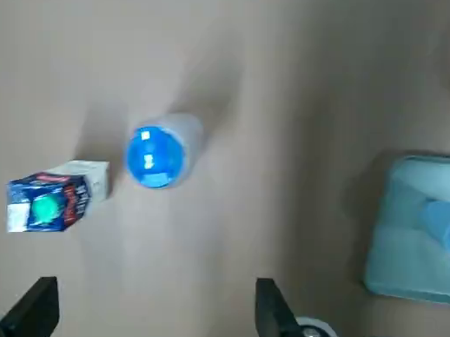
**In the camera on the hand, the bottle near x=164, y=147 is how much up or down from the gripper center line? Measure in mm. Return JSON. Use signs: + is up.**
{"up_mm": 53}

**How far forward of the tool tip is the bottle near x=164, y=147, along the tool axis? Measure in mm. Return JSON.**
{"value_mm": 206}

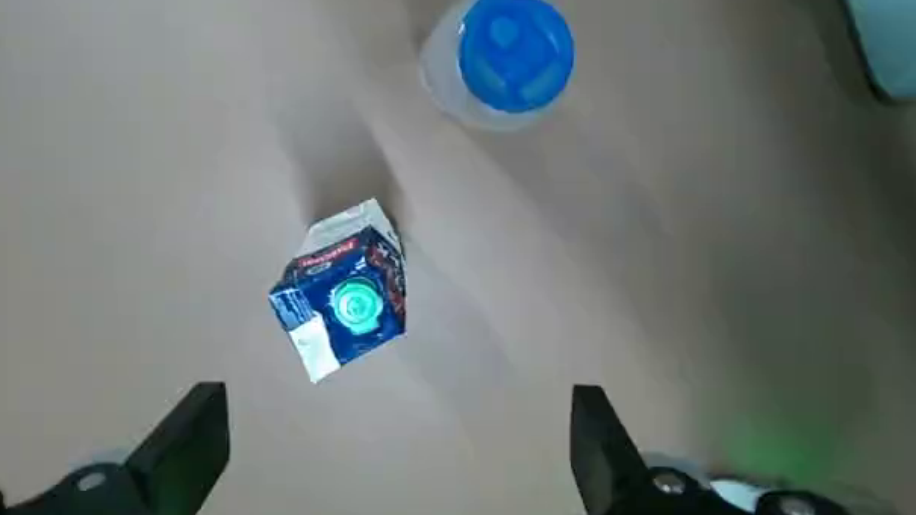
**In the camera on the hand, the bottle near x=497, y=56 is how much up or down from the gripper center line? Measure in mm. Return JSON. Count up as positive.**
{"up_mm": 107}

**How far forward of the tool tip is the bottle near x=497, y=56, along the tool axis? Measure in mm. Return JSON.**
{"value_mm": 173}

